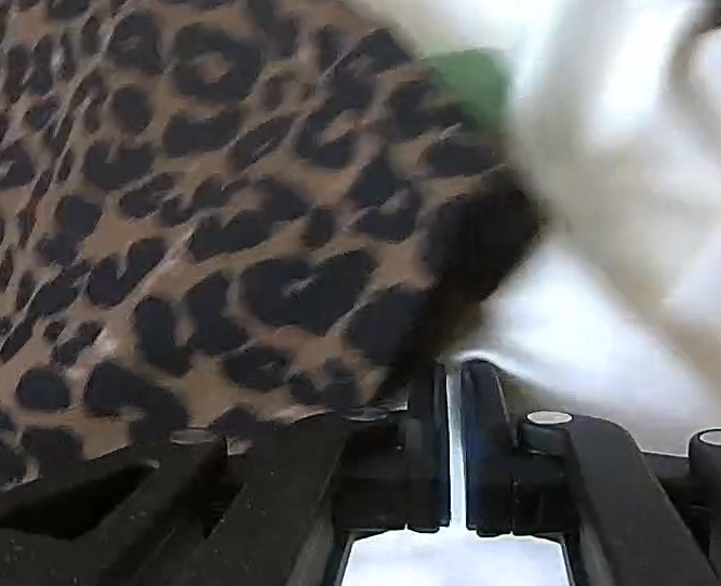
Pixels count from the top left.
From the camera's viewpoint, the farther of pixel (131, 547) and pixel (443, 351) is pixel (443, 351).
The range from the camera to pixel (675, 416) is 14.2 centimetres.
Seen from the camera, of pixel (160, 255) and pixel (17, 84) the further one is pixel (17, 84).
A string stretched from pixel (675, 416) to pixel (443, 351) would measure 5.0 centimetres.
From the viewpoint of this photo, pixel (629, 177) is 16.1 centimetres away.
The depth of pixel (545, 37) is 17.6 centimetres.
